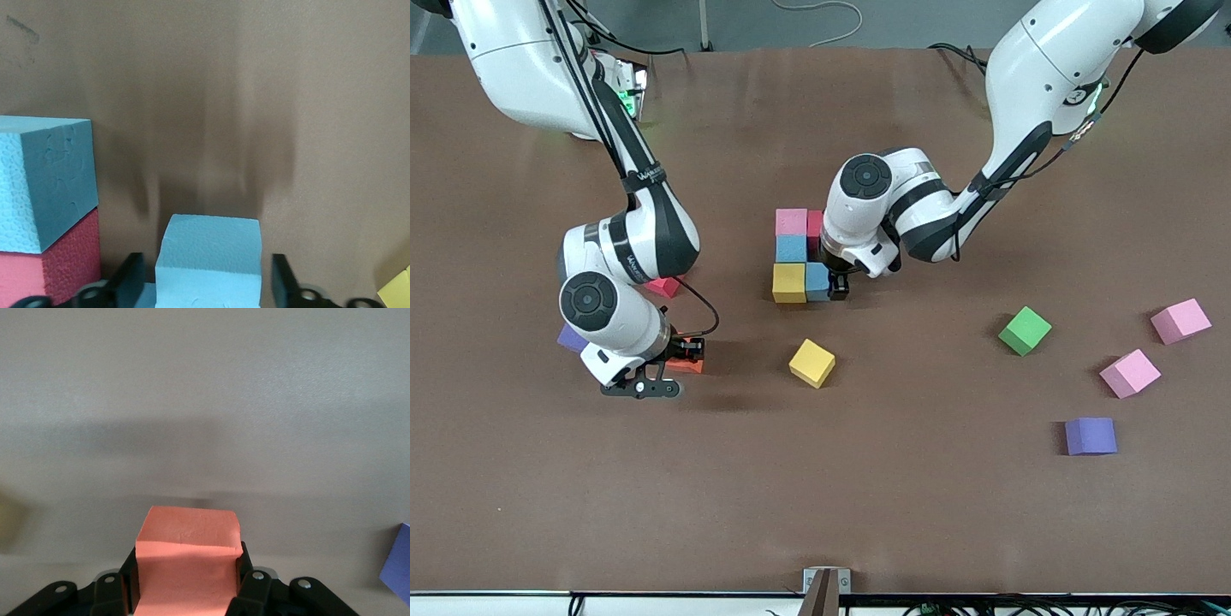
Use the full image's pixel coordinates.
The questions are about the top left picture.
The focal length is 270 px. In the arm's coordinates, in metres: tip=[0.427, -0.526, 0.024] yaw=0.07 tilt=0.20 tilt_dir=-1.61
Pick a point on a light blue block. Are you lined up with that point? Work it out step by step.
Light blue block: at (209, 277)
Spot straight below the gripper: (207, 273)
Gap right in the picture ≈ 0.003 m
Gap up in the picture ≈ 0.019 m
Picture right, in the arm's axes = (cos(yaw), sin(yaw)) = (cos(0.07), sin(0.07)) = (0.998, 0.070)
Picture up, in the arm's axes = (-sin(yaw), cos(yaw)) = (-0.070, 0.998)
Move = gap right × picture right + gap up × picture up = 0.003 × (0.998, 0.070) + 0.019 × (-0.070, 0.998) = (0.002, 0.019) m
Target = tip + move = (0.427, -0.526) + (0.002, 0.019) = (0.429, -0.507) m
Length of the move = √(0.002² + 0.019²) = 0.019 m
Lined up (within 0.02 m)? 0.019 < 0.02, so yes
